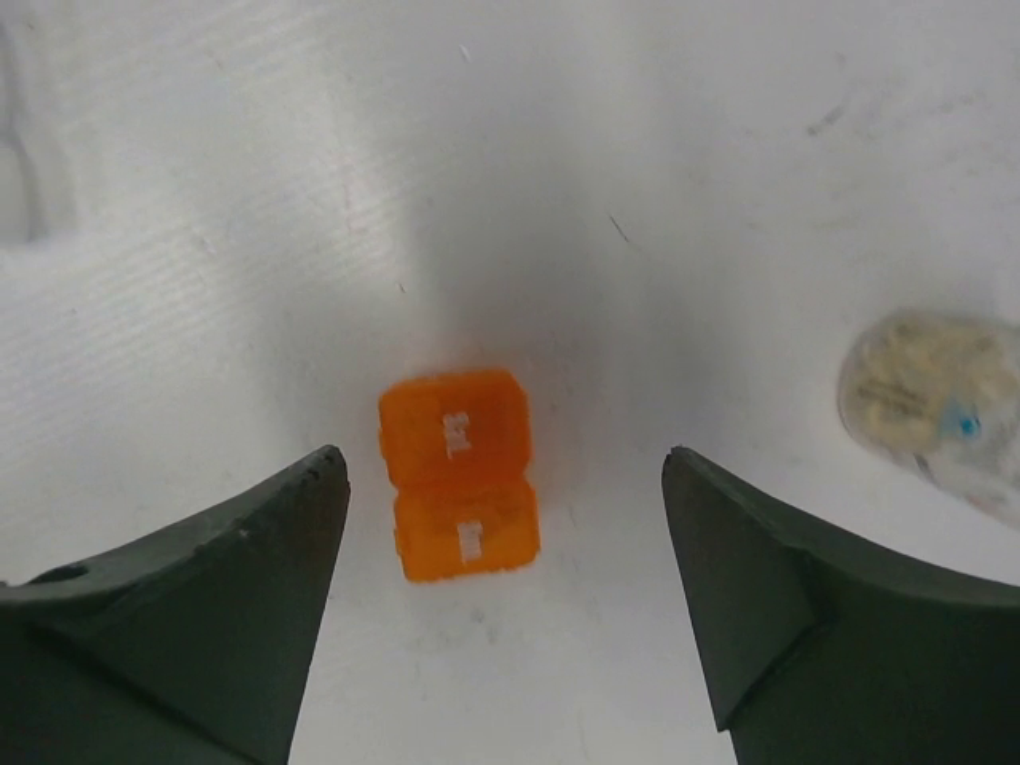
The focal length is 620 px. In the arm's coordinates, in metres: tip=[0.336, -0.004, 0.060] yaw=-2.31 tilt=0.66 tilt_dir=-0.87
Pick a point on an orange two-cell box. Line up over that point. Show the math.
Orange two-cell box: pixel (455, 434)
Where the gripper would land: (499, 434)
Offset right in the picture ≈ -0.013 m
Offset up in the picture ≈ 0.001 m
Picture right, in the arm's axes = (cos(yaw), sin(yaw)) = (cos(-2.31), sin(-2.31)) = (-0.674, -0.739)
Picture up, in the arm's axes = (-sin(yaw), cos(yaw)) = (0.739, -0.674)
Move = offset right * picture right + offset up * picture up = -0.013 * (-0.674, -0.739) + 0.001 * (0.739, -0.674) = (0.010, 0.009) m
Goal = tip + move = (0.336, -0.004) + (0.010, 0.009) = (0.346, 0.005) m
Length of the move = sqrt(0.010^2 + 0.009^2) = 0.013 m
Lined up already (within 0.02 m)? 0.013 < 0.02, so yes
